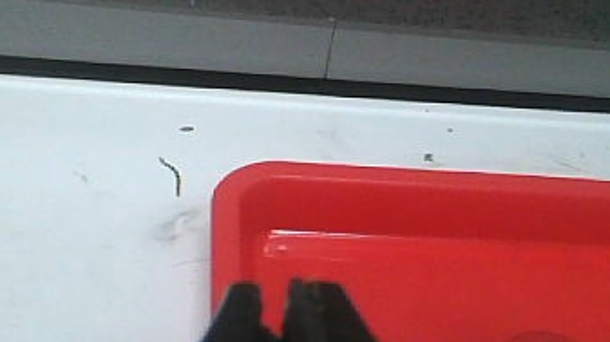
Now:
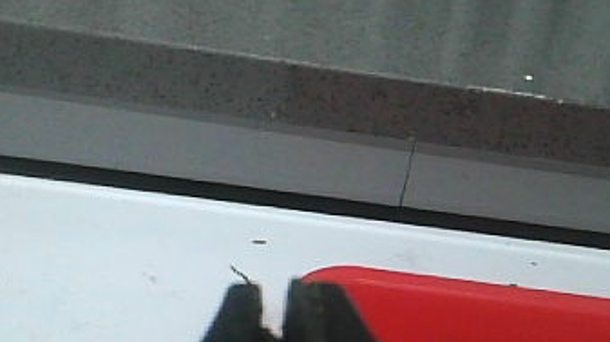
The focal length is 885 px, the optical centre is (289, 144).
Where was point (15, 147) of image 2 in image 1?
out of view
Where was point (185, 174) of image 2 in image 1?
[111, 61]
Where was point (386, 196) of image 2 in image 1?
[307, 70]
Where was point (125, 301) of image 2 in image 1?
[59, 205]
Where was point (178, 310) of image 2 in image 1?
[110, 210]
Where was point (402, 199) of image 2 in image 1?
[323, 73]
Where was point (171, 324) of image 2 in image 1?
[103, 226]
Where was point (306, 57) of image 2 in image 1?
out of view
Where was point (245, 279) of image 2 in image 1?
[174, 172]
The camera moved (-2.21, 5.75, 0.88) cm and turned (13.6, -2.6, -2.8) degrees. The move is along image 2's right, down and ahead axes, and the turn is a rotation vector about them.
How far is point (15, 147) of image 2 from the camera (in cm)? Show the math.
Match in image 1: out of view, so can't triangulate
Depth ≈ 54.7 cm
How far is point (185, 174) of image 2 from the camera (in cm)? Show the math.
Match in image 1: (111, 61)
Lens distortion: small
Corrected for the turn = (111, 61) rotated by (-13.6, 2.6, 2.8) degrees = (151, 264)
Parallax in y = 264 - 174 = 90 px
Pixels from centre = 264 - 144 = 120 px
Depth = (focal length * move down - pixels from centre * move ahead) / parallax = (885 * 5.75 - 120 * 0.88) / 90 = (5088.75 - 105.6) / 90 = 4983.15 / 90 = 55.4 cm
